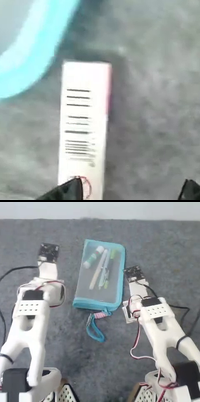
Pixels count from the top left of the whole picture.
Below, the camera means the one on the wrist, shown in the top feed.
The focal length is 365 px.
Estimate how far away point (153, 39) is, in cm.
14.0
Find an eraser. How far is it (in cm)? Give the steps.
Pixel: (86, 129)
Opposite edges: (59, 145), (105, 147)
Size in pixels = √((105 − 59)² + (147 − 145)²) = 46 px
True size ≈ 1.7 cm
Depth = focal length × true size ÷ size in pixels = 365 × 1.7 ÷ 46 = 13.5 cm
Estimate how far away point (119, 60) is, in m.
0.141
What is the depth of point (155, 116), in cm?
14.4
